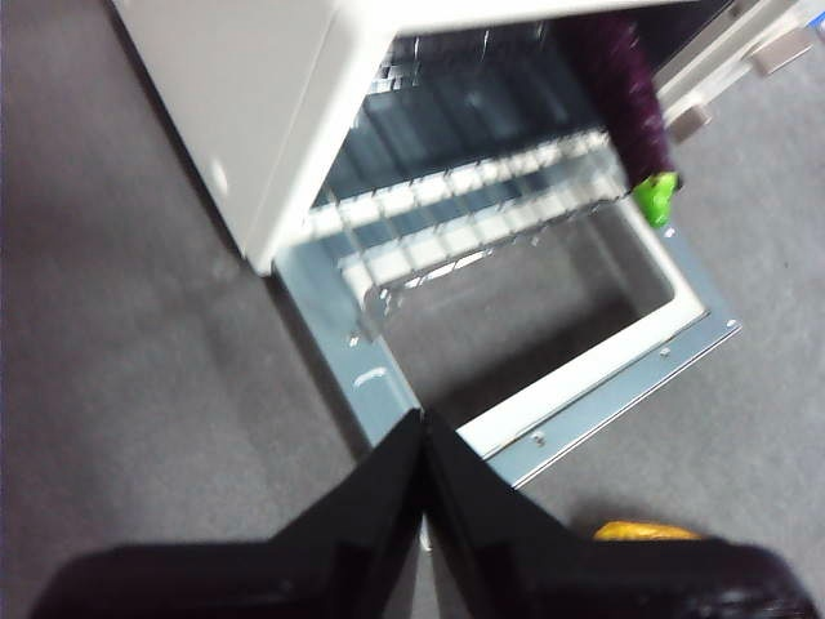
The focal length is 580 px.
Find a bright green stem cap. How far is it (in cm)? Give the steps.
Location: (651, 194)
Opposite edges: (650, 176), (669, 212)
Apparent size = sqrt((669 - 650)**2 + (212 - 176)**2) = 41 px
True size ~ 2.5 cm
Distance from the camera = focal length * true size / apparent size = 580 * 2.5 / 41 = 35.4 cm
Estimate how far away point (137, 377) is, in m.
0.286
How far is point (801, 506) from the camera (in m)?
0.447
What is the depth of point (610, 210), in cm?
43.9
